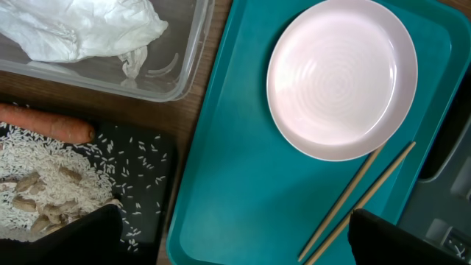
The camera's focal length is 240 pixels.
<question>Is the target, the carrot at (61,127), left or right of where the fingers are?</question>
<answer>left</answer>
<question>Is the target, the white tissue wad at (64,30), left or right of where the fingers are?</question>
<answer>left</answer>
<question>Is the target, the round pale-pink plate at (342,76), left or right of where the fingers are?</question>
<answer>right</answer>
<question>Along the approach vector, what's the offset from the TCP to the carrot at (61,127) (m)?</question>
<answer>roughly 0.149 m</answer>
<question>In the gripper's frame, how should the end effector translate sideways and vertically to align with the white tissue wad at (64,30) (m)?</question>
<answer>0.157 m to the left, then 0.061 m up</answer>
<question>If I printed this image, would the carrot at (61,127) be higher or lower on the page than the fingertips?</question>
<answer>higher</answer>
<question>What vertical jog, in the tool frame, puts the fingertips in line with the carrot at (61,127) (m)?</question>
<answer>0.030 m down</answer>
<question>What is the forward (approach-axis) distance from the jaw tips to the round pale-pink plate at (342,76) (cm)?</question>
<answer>roughly 22.2 cm</answer>
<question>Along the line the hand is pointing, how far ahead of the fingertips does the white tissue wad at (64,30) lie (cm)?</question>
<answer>roughly 16.5 cm</answer>
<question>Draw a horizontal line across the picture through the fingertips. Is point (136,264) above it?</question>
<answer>no</answer>
